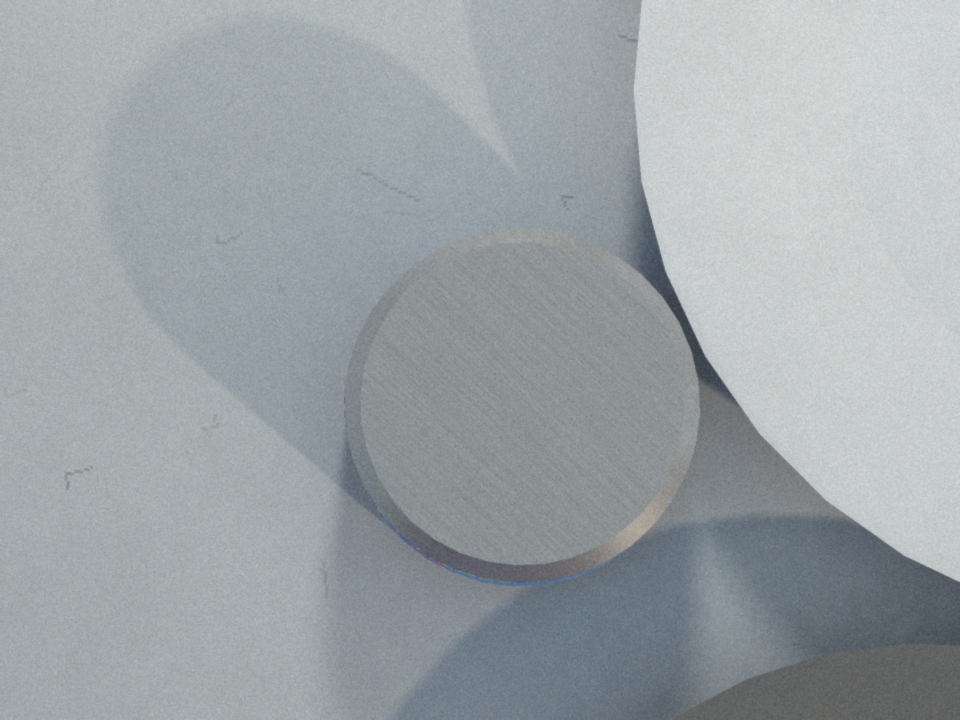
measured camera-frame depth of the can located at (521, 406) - 67 cm
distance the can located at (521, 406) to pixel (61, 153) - 14 cm
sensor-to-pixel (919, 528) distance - 68 cm
